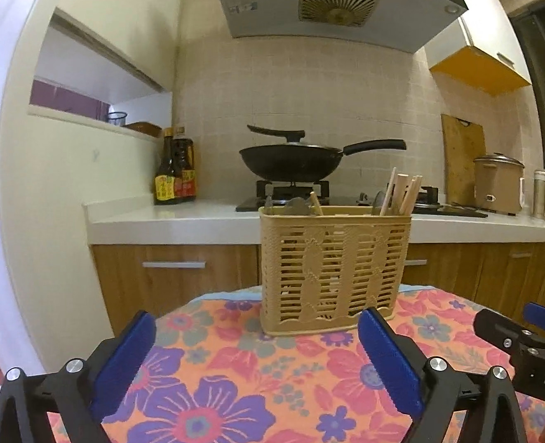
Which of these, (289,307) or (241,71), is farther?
(241,71)

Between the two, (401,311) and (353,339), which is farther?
(401,311)

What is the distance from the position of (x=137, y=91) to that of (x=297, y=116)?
702mm

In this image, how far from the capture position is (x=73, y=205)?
16.91 inches

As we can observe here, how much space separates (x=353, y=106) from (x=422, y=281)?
0.81m

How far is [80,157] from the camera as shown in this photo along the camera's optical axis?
44.6 centimetres

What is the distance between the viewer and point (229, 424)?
154 mm

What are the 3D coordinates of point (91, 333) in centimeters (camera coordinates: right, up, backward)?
(-42.9, -26.0, -44.5)

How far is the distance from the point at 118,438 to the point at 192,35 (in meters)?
1.38

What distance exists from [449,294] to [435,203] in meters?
0.46

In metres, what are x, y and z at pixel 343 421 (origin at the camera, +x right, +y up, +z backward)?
(0.062, -0.162, -0.155)

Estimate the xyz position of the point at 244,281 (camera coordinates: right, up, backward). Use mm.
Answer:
(-56, -121, -505)

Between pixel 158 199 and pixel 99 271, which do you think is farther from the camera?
pixel 158 199

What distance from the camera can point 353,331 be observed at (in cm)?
28.8

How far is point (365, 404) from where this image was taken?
0.559 ft

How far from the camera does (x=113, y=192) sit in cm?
59.1

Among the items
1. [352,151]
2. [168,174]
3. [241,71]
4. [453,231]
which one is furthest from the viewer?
[241,71]

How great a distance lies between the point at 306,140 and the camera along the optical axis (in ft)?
3.36

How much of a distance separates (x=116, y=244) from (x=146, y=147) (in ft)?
1.43

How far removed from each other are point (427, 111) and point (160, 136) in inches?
48.07

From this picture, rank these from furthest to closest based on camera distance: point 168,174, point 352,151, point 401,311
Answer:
1. point 168,174
2. point 352,151
3. point 401,311

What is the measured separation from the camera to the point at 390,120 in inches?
39.54

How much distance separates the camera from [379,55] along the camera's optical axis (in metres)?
0.95
